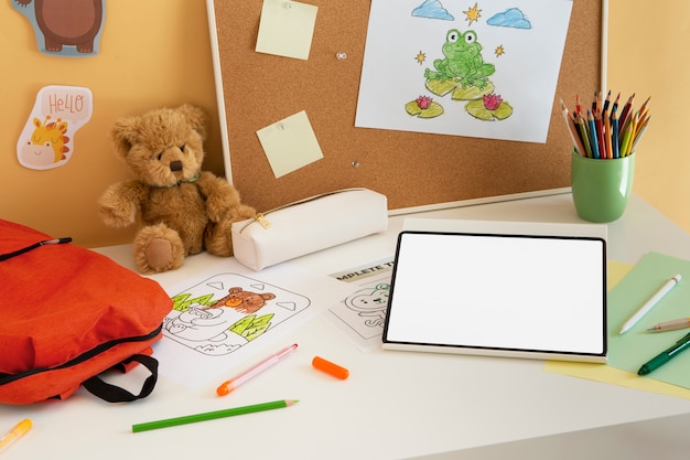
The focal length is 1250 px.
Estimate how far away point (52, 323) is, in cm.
134.8
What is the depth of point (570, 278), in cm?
144.6
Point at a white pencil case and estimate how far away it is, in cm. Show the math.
Position in the image: (309, 226)
Edge pixels: (233, 248), (387, 204)
Size in the image = sqrt((387 - 233)^2 + (248 - 204)^2) = 160 px
Actual size: about 20.5 cm
Distance from the camera = focal length * actual size / size in the image = 1250 * 20.5 / 160 = 160.2 cm
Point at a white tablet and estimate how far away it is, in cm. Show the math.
Position in the image: (499, 295)
Edge pixels: (391, 290), (605, 299)
Size in the image = sqrt((605 - 391)^2 + (299 - 290)^2) = 214 px
Actual size: about 24.5 cm
Distance from the camera = focal length * actual size / size in the image = 1250 * 24.5 / 214 = 143.1 cm
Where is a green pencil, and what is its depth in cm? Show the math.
Position in the image: (214, 415)
Edge pixels: (132, 428), (298, 399)
Size in the image = sqrt((298 - 132)^2 + (428 - 399)^2) = 169 px
Actual size: about 17.5 cm
Distance from the camera = focal length * actual size / size in the image = 1250 * 17.5 / 169 = 129.4 cm
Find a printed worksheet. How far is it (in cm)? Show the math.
Position in the image: (236, 316)
Edge pixels: (157, 353), (326, 276)
Size in the image = sqrt((326 - 157)^2 + (353 - 276)^2) = 186 px
Actual size: about 22.1 cm
Distance from the camera = focal length * actual size / size in the image = 1250 * 22.1 / 186 = 148.5 cm
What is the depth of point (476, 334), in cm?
139.2
